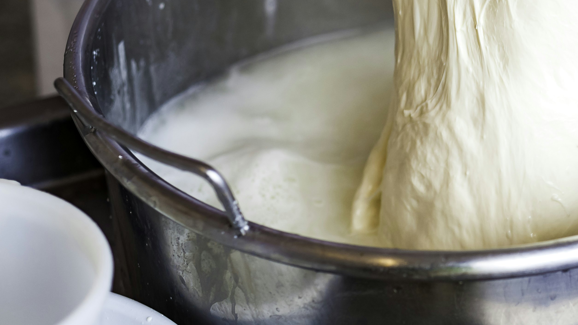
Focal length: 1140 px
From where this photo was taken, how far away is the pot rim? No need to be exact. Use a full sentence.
From the viewpoint of this photo, the pot rim is 68cm away.
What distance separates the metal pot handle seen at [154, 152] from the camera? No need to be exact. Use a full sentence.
Looking through the camera, the metal pot handle seen at [154, 152] is about 70cm away.
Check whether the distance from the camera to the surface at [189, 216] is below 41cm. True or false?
false
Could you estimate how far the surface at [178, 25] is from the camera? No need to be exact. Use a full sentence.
From where the picture was taken, the surface at [178, 25] is about 113cm away.
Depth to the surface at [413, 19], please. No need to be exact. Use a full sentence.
The surface at [413, 19] has a depth from the camera of 91cm.
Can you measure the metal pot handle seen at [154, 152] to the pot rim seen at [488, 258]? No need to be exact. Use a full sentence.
The distance of the metal pot handle seen at [154, 152] from the pot rim seen at [488, 258] is about 21cm.
